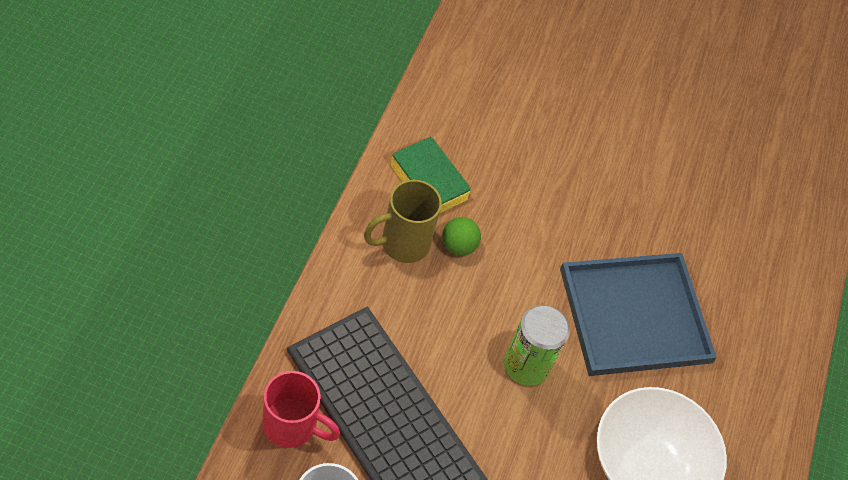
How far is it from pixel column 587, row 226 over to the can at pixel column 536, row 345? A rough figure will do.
about 0.3 metres
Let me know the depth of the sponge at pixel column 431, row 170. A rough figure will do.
about 1.7 metres
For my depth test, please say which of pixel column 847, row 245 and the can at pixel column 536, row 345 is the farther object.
pixel column 847, row 245
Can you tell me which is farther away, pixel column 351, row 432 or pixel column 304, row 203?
pixel column 304, row 203
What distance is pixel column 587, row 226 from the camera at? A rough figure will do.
about 1.8 metres
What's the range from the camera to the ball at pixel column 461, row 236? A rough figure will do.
about 1.7 metres
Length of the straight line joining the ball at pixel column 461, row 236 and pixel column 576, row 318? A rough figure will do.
about 0.2 metres
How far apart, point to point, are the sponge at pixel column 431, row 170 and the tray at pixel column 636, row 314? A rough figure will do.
about 0.4 metres
